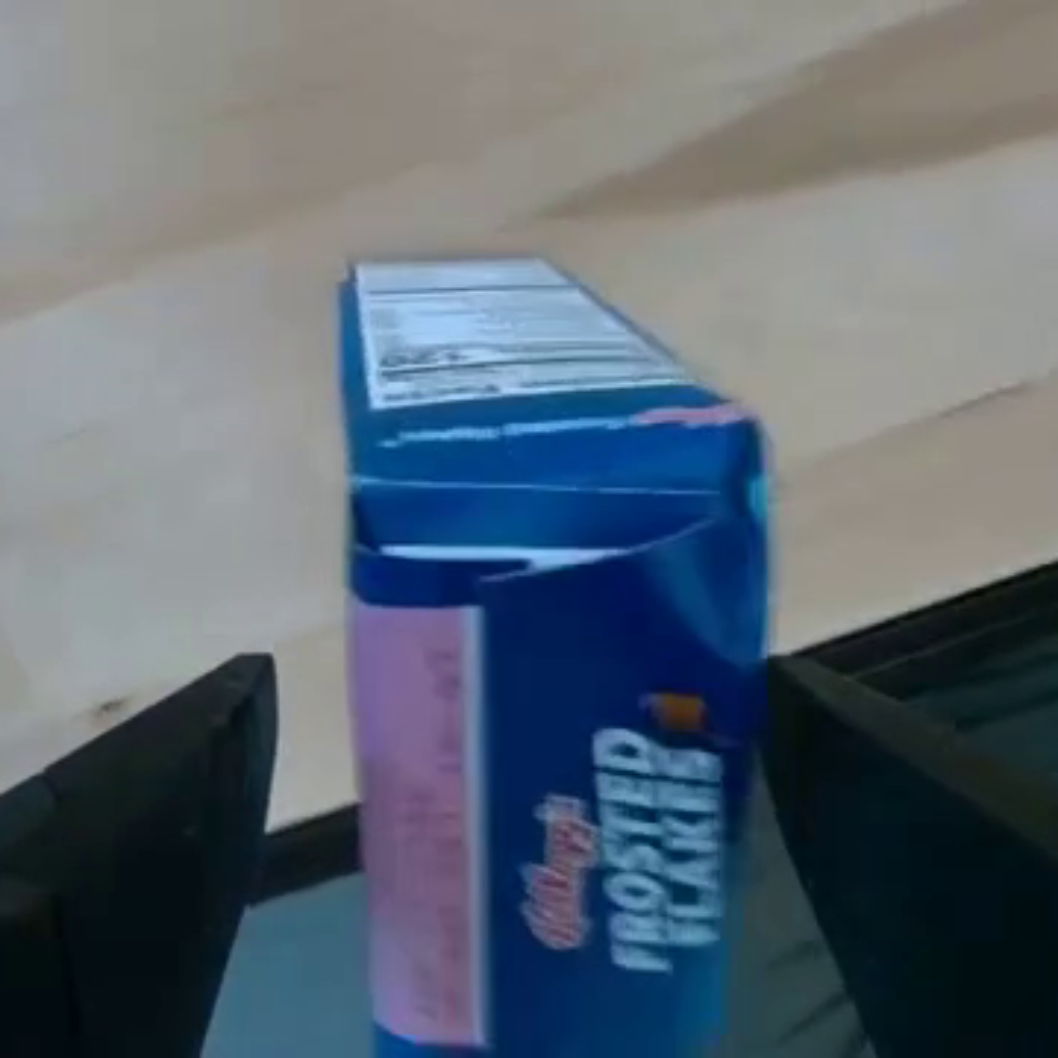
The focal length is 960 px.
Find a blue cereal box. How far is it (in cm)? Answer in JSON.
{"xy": [559, 562], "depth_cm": 8.1}
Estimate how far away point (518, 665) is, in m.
0.084
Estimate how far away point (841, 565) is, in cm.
23.4
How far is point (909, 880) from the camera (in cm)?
7.8
